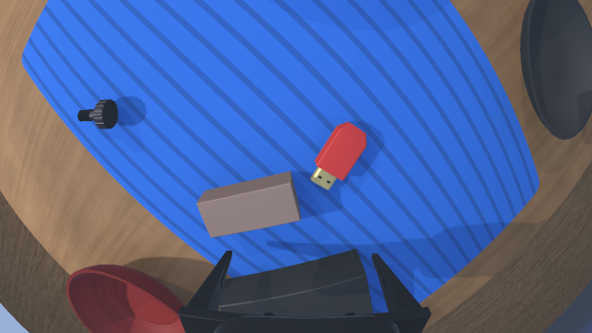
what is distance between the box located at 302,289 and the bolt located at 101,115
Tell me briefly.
16.8 cm or so.
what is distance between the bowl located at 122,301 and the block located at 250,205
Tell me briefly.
18.7 cm or so.
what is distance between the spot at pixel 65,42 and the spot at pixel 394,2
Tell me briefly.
22.9 cm or so.
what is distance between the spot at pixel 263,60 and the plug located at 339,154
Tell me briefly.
7.0 cm or so.
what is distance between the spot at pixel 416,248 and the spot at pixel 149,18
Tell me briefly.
25.0 cm or so.
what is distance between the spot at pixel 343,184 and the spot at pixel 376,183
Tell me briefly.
2.3 cm or so.
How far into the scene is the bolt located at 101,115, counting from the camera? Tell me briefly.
About 12.9 cm from the camera.
